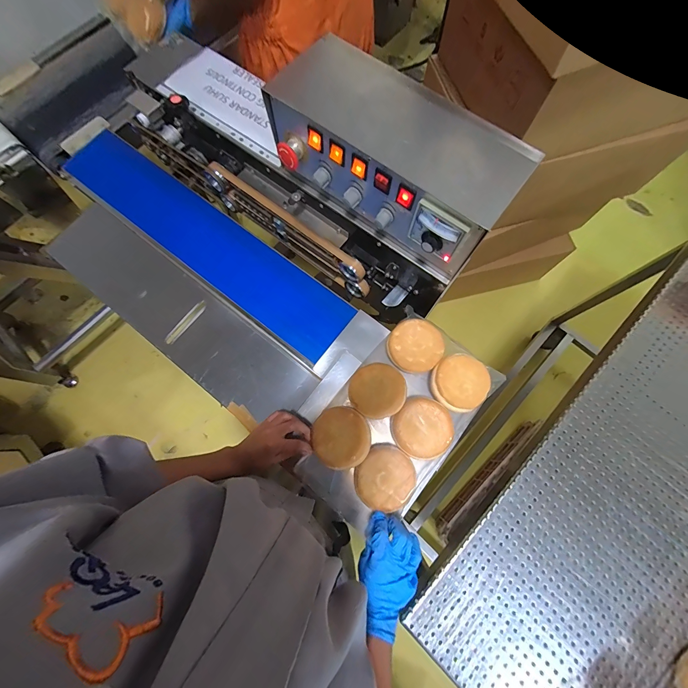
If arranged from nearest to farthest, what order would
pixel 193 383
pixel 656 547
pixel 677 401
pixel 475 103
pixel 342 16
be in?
pixel 656 547 < pixel 677 401 < pixel 342 16 < pixel 475 103 < pixel 193 383

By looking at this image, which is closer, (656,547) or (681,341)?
(656,547)

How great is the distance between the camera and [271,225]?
2.091ft

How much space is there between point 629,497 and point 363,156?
2.088 ft

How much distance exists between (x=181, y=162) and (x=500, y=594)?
3.223ft

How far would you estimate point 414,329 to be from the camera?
564mm

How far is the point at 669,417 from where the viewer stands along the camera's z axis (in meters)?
0.51

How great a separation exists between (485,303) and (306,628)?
1448 millimetres

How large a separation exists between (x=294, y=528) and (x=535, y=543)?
40.0cm

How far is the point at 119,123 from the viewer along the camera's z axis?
3.020 ft

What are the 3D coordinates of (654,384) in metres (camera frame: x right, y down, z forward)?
(0.511, 0.067, 0.522)

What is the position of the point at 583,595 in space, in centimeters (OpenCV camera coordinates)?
(34.2, 35.9, 45.2)

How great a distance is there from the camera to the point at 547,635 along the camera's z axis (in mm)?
439

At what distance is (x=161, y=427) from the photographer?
1400 mm

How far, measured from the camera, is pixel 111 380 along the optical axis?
1453mm

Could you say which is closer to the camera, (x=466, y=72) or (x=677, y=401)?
(x=677, y=401)

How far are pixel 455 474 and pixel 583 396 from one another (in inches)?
28.18

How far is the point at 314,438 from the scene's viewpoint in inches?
20.86

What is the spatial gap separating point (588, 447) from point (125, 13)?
129.4 centimetres

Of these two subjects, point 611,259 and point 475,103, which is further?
point 611,259

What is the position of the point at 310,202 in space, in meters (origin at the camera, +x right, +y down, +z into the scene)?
(-0.060, -0.249, 0.558)

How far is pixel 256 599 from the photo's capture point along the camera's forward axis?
19.1 centimetres

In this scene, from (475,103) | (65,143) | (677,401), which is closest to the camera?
(677,401)
